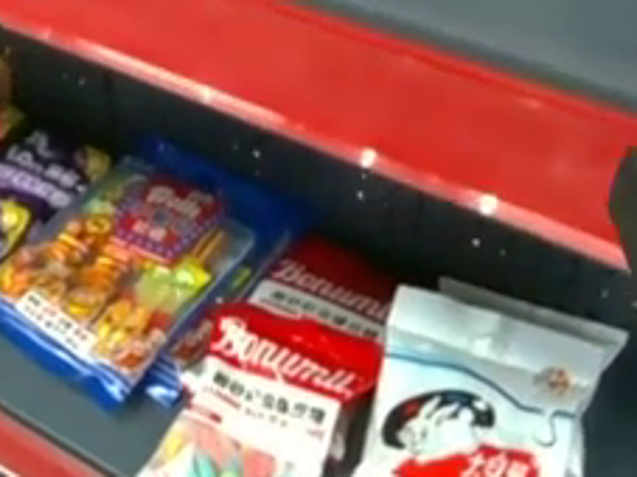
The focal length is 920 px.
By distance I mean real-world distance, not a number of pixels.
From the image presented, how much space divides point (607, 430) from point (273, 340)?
24.3 centimetres

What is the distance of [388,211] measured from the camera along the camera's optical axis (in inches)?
30.45

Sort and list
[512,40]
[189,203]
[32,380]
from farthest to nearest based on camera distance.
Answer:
1. [189,203]
2. [32,380]
3. [512,40]

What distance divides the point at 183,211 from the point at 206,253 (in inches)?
1.96

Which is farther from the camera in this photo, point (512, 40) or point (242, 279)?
point (242, 279)

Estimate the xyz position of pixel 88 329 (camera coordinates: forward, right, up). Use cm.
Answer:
(67.3, -17.0, -6.9)

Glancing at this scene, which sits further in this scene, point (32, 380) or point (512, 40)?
point (32, 380)

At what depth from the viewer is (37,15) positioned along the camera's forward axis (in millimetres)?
325

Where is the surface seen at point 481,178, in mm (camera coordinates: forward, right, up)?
(275, 46, 17)

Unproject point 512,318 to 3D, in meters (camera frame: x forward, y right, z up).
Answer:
(0.657, 0.129, -0.055)

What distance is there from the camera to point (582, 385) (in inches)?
25.56

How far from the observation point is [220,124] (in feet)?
2.64

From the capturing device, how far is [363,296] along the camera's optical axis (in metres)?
0.73

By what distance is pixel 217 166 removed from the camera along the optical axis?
819 millimetres

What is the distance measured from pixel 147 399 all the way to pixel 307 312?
140 millimetres

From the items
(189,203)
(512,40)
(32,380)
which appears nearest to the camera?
(512,40)

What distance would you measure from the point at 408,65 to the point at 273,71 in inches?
1.73

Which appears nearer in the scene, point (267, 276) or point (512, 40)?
point (512, 40)

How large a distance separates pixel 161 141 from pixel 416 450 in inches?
14.73

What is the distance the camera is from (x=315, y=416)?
2.029 feet

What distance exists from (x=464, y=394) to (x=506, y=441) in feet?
0.13

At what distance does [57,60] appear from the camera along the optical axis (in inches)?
33.85

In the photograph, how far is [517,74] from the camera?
10.43 inches
